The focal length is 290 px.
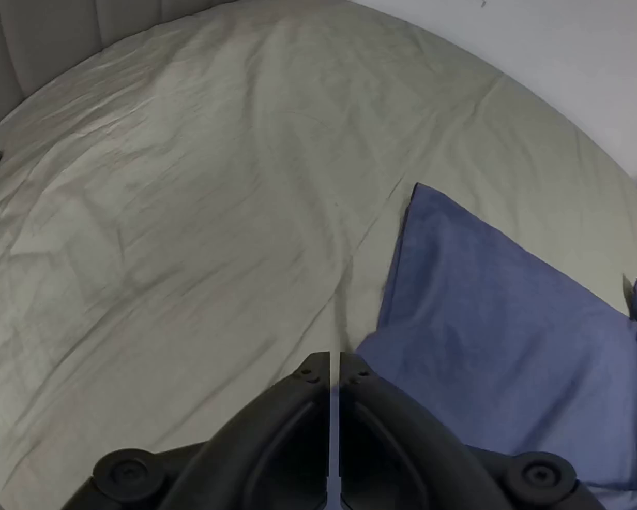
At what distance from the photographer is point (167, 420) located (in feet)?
0.527

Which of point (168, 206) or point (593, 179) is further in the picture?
point (593, 179)

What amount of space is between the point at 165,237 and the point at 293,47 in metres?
0.384

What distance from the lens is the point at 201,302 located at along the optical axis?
0.203m

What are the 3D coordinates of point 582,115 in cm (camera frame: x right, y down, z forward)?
(81.2, -41.3, 58.4)

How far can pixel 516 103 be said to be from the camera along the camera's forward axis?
19.92 inches

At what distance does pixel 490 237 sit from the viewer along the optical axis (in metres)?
0.285

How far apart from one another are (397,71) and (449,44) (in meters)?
0.363

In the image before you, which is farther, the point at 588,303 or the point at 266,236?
the point at 588,303

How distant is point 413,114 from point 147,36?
1.596 feet

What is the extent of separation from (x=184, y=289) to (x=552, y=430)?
356 millimetres

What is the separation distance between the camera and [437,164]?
0.323 m

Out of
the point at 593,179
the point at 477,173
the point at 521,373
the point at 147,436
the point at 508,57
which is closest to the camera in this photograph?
the point at 147,436

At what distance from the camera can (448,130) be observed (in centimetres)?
36.8

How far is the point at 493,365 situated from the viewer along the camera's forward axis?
0.712 ft

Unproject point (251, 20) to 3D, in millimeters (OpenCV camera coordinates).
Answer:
(-141, -451, 443)

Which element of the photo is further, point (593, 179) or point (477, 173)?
point (593, 179)

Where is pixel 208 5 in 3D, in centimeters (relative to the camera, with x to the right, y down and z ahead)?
(-26.9, -56.3, 48.2)

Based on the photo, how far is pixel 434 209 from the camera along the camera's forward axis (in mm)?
284

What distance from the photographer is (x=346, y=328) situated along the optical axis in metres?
0.214

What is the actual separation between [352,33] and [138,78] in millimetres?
425

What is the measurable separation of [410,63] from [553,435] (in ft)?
2.006

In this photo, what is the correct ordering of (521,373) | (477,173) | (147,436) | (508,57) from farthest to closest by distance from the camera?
(508,57), (477,173), (521,373), (147,436)
